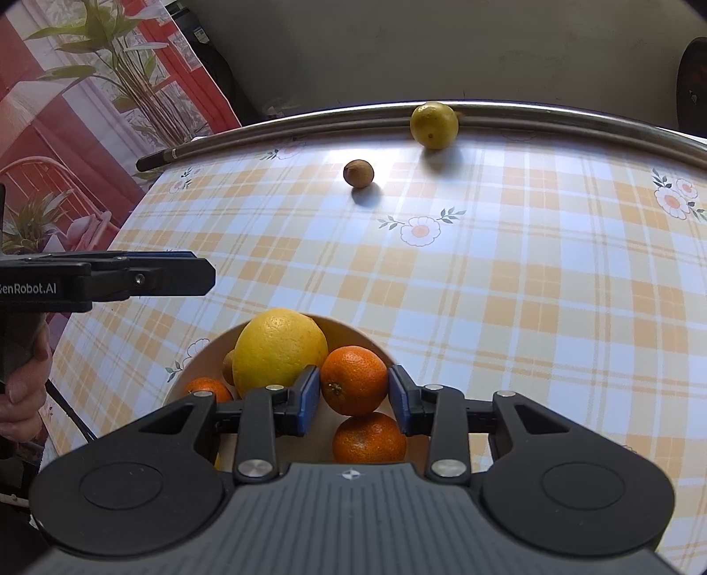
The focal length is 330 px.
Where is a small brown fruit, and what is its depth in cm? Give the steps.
Position in the image: (359, 174)
Edge pixels: (346, 164), (371, 183)
Span in the image = sqrt((371 - 346)^2 + (183 - 164)^2) = 31 px
True span: about 2.7 cm
Depth = focal length * true span / span in the image = 330 * 2.7 / 31 = 28.7 cm
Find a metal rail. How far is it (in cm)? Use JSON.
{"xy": [574, 119], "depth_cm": 23.1}
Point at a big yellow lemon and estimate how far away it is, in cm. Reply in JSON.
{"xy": [280, 349], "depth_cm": 16.4}
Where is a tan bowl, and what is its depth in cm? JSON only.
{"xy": [199, 358], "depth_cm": 21.9}
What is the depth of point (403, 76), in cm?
115.1
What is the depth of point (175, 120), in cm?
75.7
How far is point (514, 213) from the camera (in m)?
0.23
